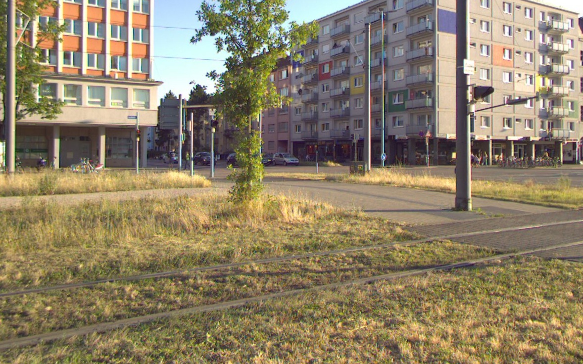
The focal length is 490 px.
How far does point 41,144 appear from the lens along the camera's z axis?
47539 millimetres

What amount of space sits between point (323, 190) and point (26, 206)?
8126mm

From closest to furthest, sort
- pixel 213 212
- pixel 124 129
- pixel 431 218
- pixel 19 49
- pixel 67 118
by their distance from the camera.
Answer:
pixel 213 212, pixel 431 218, pixel 19 49, pixel 67 118, pixel 124 129

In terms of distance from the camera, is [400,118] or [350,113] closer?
[400,118]

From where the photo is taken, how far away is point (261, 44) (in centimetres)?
1052

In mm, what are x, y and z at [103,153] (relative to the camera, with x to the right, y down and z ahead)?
(-20041, -2968, 50958)

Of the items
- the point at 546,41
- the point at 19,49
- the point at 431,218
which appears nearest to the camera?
the point at 431,218

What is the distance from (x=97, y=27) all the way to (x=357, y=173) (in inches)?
1321

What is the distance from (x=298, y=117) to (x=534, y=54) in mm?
34347

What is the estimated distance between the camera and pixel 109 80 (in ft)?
145

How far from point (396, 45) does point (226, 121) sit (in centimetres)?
5405

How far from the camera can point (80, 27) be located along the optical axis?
42681mm

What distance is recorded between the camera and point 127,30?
44969 millimetres

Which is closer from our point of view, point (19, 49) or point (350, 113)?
point (19, 49)

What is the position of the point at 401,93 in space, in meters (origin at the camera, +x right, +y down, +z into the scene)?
(13.25, -10.41, 59.17)

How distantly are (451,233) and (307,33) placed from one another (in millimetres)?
4892

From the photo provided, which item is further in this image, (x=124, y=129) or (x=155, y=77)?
(x=124, y=129)

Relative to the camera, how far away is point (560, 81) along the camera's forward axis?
6875cm

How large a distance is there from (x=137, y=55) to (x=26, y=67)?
1329 cm

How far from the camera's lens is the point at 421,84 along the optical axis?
187 feet

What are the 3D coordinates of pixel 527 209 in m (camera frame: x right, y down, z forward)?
(5.50, 0.61, 11.78)

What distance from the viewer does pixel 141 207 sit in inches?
447

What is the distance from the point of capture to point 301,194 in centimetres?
1378
